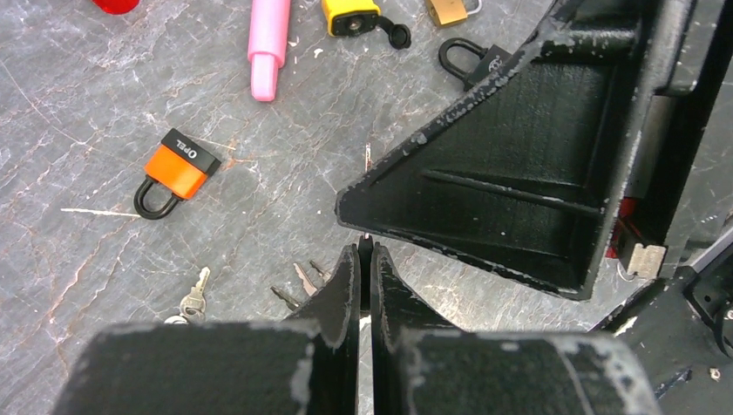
How far into the scene is the surface at [246, 180], counting from the camera? I'd estimate 32.7 cm.
camera to the surface at [502, 58] longer than camera to the surface at [527, 59]? Yep.
What is the distance between the camera and the surface at [273, 31]? Roughly 32.7 cm.
What's the depth to the surface at [292, 209]? Its depth is about 32.5 cm.
The surface at [628, 313] — depth? I'd estimate 33.2 cm.
How much distance separates the camera from the surface at [436, 51]? Roughly 37.2 cm from the viewpoint.
